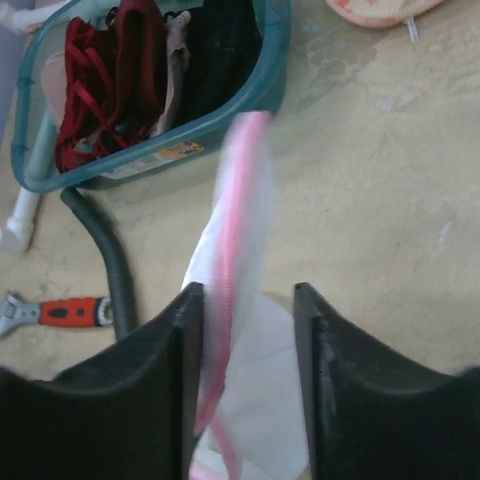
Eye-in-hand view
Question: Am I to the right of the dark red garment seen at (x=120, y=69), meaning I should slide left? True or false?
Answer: true

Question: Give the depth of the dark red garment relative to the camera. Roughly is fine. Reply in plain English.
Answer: The camera is 0.42 m from the dark red garment.

